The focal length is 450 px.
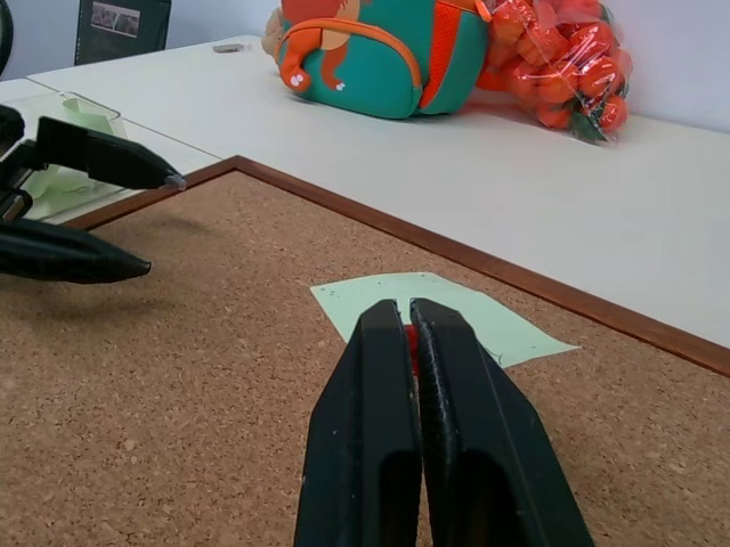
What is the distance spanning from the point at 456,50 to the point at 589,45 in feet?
0.39

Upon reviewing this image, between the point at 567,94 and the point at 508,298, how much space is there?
0.29 m

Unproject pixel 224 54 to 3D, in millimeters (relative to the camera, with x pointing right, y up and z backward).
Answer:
(-213, 348, -701)

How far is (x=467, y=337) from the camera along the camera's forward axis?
7.6cm

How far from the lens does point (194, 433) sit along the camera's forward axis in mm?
165

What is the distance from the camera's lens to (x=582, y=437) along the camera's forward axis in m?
0.17

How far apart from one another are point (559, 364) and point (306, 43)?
42.4 cm

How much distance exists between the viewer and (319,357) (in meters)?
0.20

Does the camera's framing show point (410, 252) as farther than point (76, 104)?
No

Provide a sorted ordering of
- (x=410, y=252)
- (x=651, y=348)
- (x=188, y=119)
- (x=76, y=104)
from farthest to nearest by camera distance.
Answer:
(x=188, y=119)
(x=76, y=104)
(x=410, y=252)
(x=651, y=348)

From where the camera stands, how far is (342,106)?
1.606ft

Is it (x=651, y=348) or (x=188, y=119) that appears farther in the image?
(x=188, y=119)

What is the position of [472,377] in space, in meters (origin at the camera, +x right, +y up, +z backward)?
(0.017, -0.016, -0.069)

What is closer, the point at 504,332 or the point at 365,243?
the point at 504,332

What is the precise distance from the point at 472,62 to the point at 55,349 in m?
0.42

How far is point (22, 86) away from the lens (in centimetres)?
57.9

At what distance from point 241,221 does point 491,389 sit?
244 millimetres

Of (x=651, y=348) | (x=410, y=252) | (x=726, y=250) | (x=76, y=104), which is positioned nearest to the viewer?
(x=651, y=348)

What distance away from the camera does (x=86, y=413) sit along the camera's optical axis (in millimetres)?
170

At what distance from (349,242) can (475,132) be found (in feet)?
0.82

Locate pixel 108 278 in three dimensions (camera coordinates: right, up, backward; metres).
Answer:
(-0.114, -0.002, -0.202)

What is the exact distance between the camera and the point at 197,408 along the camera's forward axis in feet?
0.57

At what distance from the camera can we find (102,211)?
28.8 centimetres
